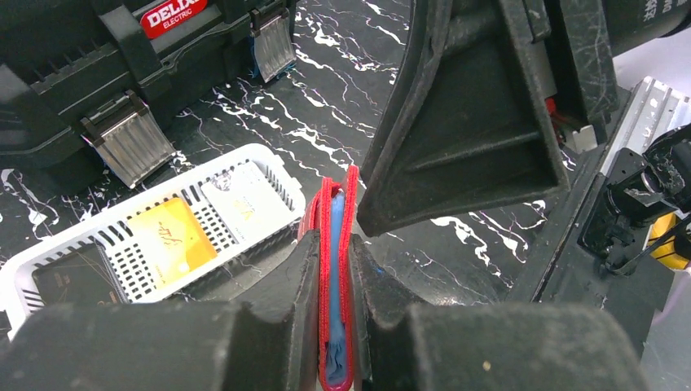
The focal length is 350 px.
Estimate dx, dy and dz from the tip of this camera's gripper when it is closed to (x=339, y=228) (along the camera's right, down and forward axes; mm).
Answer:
(2, -7, -21)

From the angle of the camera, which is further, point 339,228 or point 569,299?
point 569,299

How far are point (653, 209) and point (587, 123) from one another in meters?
0.419

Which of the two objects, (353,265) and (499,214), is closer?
(353,265)

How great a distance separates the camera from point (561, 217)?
45.7cm

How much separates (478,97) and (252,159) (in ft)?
1.065

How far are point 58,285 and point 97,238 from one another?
0.172 ft

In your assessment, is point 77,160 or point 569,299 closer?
point 77,160

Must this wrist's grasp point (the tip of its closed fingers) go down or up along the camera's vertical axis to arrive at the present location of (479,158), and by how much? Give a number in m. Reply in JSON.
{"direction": "up", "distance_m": 0.033}

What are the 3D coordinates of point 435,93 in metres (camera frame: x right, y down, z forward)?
(0.034, -0.037, 0.123)

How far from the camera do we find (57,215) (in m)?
0.376

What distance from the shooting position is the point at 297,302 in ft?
0.250

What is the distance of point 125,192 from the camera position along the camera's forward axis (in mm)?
397

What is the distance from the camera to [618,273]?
42.5cm

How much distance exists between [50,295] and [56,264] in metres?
0.029

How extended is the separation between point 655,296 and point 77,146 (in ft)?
2.141

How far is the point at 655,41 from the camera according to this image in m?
0.565

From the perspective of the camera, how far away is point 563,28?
0.104 meters

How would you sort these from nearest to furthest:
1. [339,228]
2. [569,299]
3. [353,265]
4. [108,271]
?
[353,265], [339,228], [108,271], [569,299]

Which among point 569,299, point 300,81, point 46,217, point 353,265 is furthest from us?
point 300,81

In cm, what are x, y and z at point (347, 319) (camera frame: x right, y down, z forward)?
(0.3, 4.0, 11.5)

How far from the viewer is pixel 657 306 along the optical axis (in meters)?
0.415

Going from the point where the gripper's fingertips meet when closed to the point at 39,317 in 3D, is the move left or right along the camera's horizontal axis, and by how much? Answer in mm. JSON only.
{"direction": "left", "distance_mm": 26}

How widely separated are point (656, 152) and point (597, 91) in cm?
39.2

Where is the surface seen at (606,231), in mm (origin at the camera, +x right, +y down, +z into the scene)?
(341, 42, 443)

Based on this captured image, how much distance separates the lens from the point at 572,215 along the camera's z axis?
46.1 centimetres

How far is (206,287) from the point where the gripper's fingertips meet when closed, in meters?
0.263
